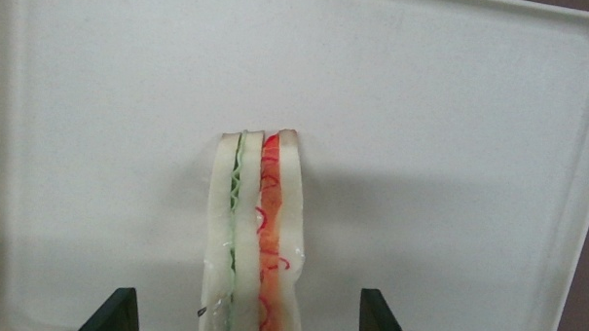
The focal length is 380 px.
What do the fingertips have to move, sideways, up/down and forward/back, to reach the tray @ (434, 129)? No need to be exact. Use a full sentence.
=> The fingertips need to go 110 millimeters to the right, 67 millimeters up and 85 millimeters forward.
How far off is the sandwich @ (258, 257) from the fingertips in each gripper direction? No need to be exact. Use a full sentence.
=> Move 2 millimeters to the right, 9 millimeters up and 20 millimeters forward.
